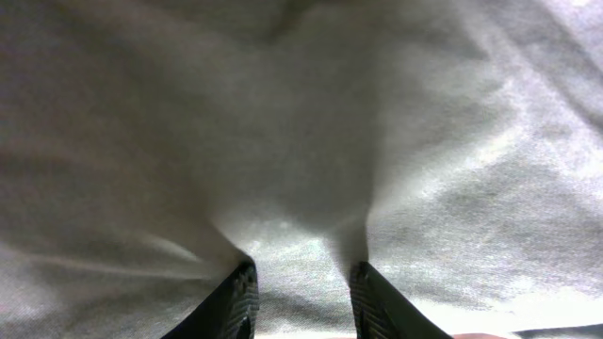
Prompt: Which way should you move, and how far in each direction, so you point directly at the fabric at 313,136?
a: right by 0.3 cm, down by 4.7 cm
b: right by 0.3 cm, up by 4.7 cm
Response: b

Prompt: Compute the depth of the fabric at 313,136 in camera coordinates.
a: 7.3 cm
b: 16.0 cm
c: 35.0 cm
Response: a

